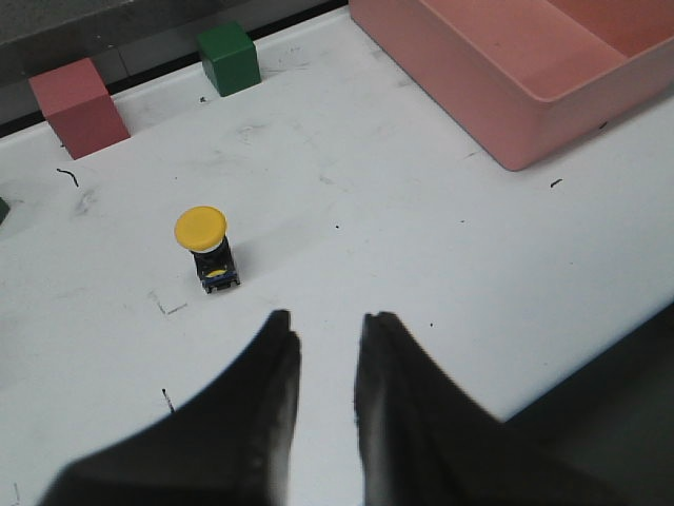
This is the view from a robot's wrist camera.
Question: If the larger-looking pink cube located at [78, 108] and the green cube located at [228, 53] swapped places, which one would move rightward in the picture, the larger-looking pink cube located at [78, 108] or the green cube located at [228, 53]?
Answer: the larger-looking pink cube

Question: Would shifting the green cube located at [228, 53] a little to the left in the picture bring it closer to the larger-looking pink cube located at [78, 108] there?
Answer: yes

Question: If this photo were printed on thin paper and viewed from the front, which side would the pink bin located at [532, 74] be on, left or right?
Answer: right

